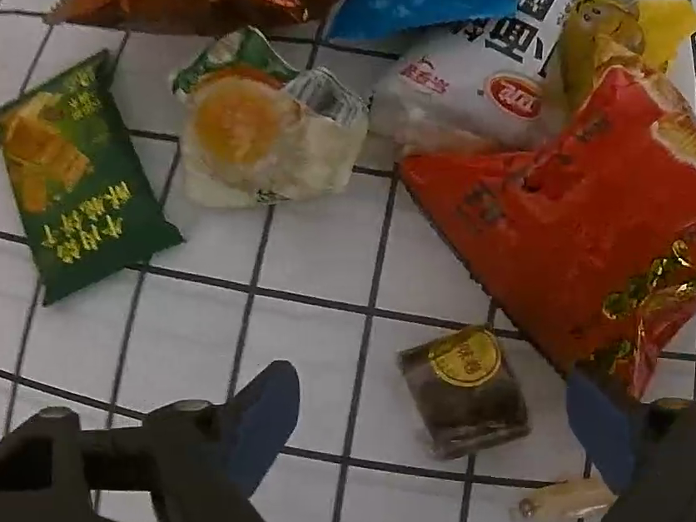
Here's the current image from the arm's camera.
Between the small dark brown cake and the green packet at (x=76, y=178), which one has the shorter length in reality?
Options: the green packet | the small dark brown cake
the small dark brown cake
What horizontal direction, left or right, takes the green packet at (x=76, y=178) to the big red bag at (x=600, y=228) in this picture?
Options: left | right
right
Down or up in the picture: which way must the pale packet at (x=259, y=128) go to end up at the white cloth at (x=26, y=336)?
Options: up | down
down
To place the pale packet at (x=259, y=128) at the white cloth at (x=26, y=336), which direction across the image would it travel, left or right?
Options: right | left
left
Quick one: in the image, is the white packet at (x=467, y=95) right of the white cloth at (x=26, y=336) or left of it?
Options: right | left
right
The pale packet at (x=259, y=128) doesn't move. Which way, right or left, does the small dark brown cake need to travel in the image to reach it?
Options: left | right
left
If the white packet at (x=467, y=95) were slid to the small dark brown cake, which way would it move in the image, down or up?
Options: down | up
down
